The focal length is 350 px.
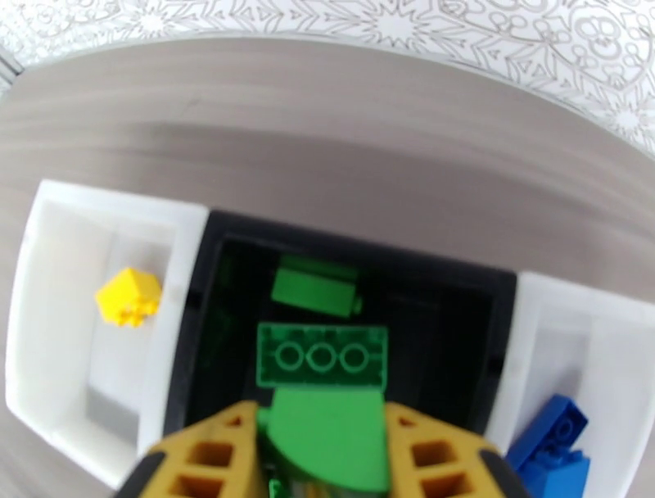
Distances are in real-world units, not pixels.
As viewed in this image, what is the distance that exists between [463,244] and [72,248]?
24.0cm

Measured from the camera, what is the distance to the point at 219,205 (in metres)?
0.210

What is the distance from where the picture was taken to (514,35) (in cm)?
19.0

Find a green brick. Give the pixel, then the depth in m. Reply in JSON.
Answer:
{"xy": [328, 434], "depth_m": 0.071}

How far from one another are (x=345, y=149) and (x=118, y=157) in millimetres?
177

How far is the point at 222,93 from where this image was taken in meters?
0.229

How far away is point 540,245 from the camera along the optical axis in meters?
0.192

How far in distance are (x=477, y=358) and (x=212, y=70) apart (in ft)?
0.873

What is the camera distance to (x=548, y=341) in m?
0.175

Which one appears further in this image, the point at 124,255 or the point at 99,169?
the point at 99,169

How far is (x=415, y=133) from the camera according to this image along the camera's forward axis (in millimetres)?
212

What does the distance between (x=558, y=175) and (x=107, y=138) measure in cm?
35.7

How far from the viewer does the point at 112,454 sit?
157mm

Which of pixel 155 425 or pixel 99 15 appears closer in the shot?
pixel 155 425

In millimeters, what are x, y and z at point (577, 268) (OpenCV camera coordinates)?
(174, 12, 186)

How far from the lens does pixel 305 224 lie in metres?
0.204

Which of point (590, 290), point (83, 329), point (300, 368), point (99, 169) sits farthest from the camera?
point (99, 169)

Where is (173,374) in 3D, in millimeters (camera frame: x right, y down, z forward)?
(-57, 46, 114)

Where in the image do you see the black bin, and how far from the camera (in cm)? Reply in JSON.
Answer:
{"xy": [458, 328], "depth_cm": 14.3}
